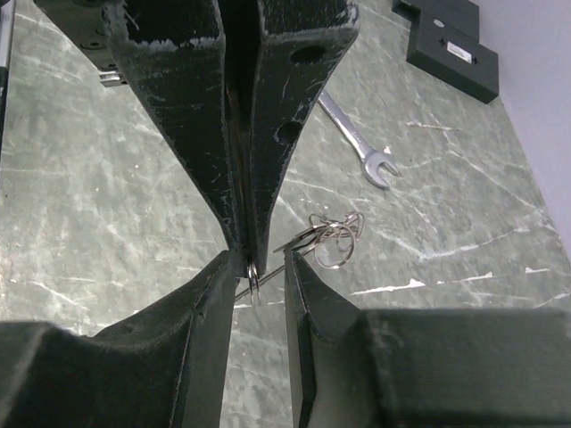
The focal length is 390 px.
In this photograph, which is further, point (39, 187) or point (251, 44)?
point (39, 187)

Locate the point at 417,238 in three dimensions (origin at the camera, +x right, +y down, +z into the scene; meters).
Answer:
(0.163, 0.030, 0.481)

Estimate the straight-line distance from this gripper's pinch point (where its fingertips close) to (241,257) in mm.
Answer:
11

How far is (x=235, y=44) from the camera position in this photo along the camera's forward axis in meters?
0.09

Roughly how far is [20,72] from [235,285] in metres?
0.38

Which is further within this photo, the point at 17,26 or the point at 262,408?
the point at 17,26

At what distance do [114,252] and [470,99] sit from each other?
57.7 centimetres

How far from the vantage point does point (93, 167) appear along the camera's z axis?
369 millimetres

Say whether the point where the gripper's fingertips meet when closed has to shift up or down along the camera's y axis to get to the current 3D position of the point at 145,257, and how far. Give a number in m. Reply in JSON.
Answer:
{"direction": "down", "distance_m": 0.022}

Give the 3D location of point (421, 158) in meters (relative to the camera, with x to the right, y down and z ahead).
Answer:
(0.187, -0.077, 0.536)

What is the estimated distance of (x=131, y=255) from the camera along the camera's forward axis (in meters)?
0.35

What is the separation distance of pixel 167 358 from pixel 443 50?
0.67 m

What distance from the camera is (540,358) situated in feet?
0.11

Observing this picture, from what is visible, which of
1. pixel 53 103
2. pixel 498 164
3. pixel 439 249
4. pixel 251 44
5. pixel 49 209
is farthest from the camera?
pixel 498 164

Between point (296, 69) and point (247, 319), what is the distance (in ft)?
1.03

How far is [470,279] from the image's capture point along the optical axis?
0.49m

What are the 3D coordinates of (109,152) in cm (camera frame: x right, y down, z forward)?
(-17.6, -6.1, 38.0)

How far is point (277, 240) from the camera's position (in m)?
0.41

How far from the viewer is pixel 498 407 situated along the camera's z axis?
0.03 metres

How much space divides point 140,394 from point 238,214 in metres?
0.09

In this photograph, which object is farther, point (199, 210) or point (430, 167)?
point (430, 167)

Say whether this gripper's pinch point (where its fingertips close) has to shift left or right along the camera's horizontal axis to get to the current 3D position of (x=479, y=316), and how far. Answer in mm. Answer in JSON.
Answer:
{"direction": "right", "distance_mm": 27}

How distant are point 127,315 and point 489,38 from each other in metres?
0.73

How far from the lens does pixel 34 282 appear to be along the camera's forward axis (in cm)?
31.6

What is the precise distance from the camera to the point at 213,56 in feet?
0.25

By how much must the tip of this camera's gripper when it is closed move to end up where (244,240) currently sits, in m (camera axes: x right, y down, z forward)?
(-0.006, -0.008, 0.001)

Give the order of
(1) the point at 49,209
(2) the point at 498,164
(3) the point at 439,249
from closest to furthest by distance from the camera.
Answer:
(1) the point at 49,209
(3) the point at 439,249
(2) the point at 498,164
